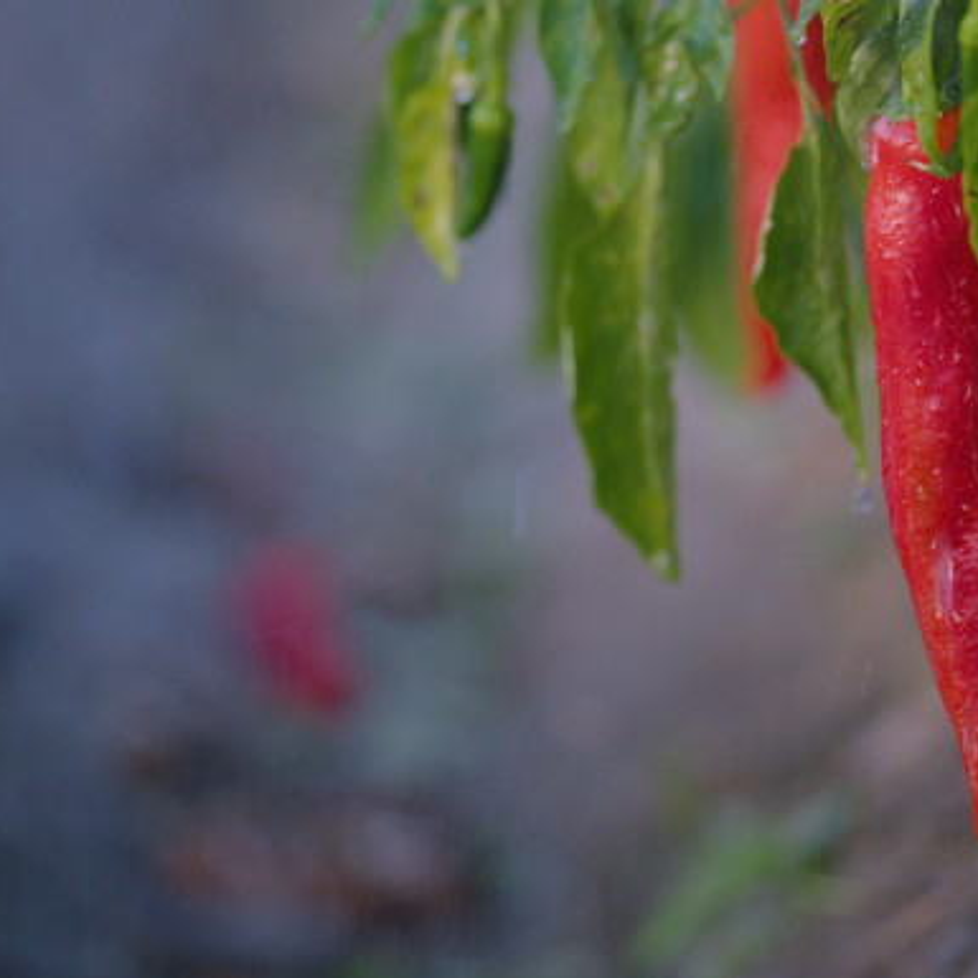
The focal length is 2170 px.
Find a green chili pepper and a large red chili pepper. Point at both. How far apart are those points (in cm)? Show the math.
Green chili pepper: at (483, 158), depth: about 43.5 cm
Large red chili pepper: at (951, 453), depth: about 36.0 cm
Difference in the image plane: about 10.8 cm
Depth difference = 43.5 - 36.0 = 7.5 cm
Total distance = sqrt(difference in the image plane^2 + depth difference^2) = sqrt(10.8^2 + 7.5^2) = 13.1 cm
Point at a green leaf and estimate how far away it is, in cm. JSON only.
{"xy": [626, 367], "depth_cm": 42.9}
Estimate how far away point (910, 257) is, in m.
0.35
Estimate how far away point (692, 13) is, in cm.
39.0
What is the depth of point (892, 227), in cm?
35.6
